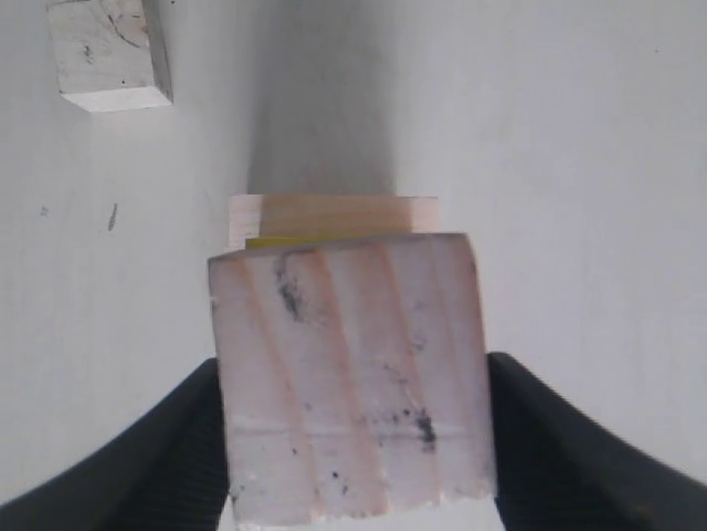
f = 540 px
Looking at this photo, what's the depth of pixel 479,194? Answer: ~0.31 meters
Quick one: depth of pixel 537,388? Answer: ~0.10 meters
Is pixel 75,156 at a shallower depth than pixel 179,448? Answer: no
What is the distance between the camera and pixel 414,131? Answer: ~0.31 meters
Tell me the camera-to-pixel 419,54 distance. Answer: ~0.31 meters
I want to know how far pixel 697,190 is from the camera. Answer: ~0.33 meters
